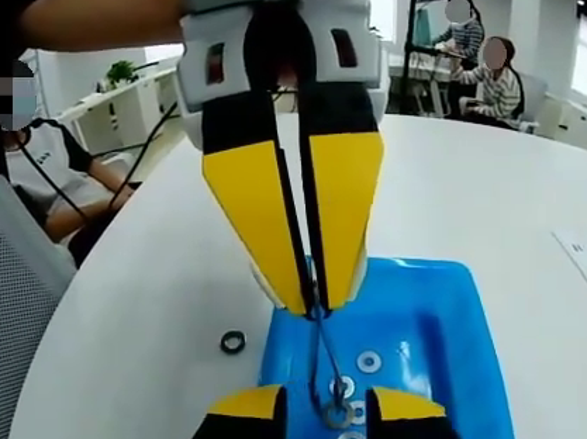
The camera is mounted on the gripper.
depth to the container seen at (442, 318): 7.2in.
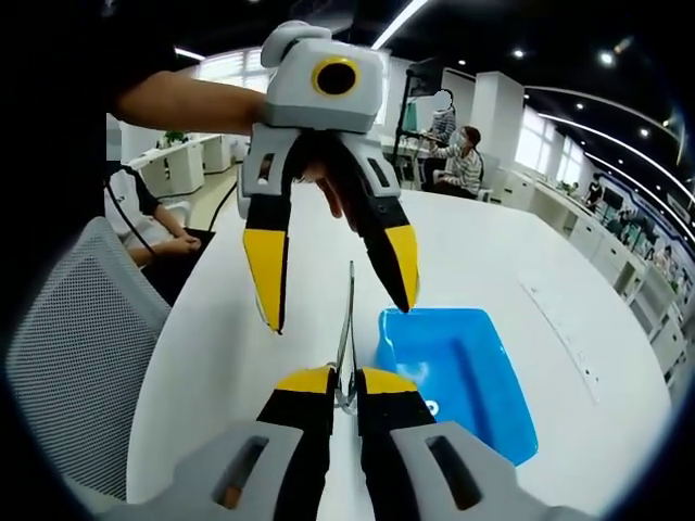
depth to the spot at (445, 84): 117.5in.
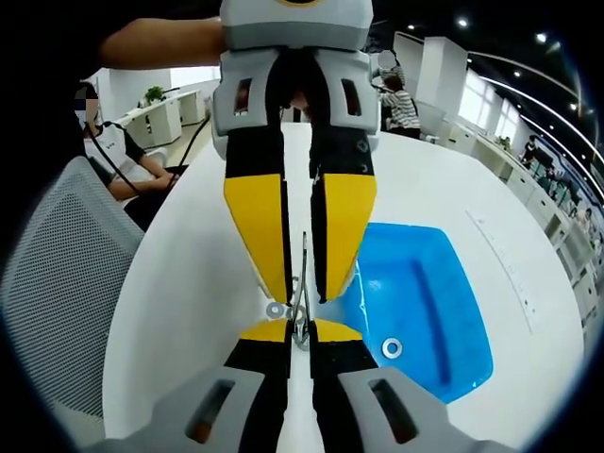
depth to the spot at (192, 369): 4.7in.
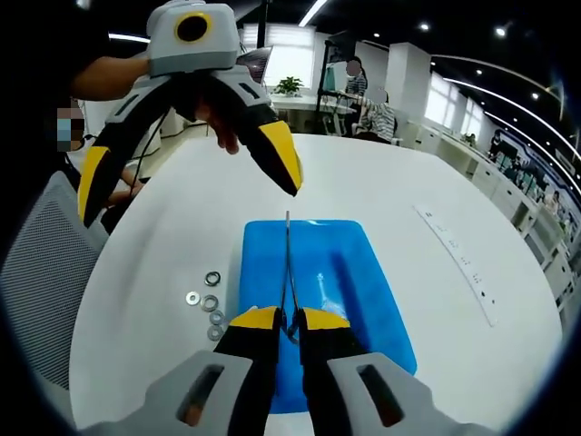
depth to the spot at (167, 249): 8.5in.
